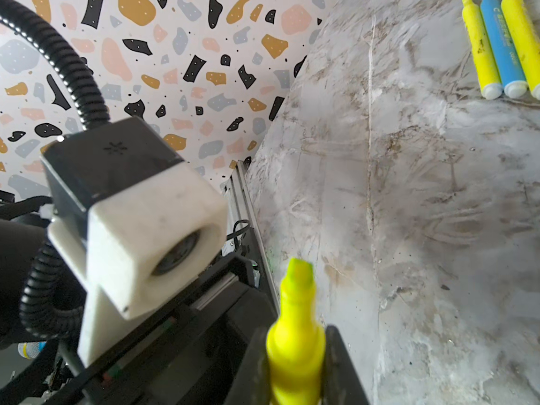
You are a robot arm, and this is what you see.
Relative to the gripper, the blue pen seen at (495,22) is on the right.
Looking at the yellow pen seen at (532,55), you'd find the gripper off to the left in this shot.
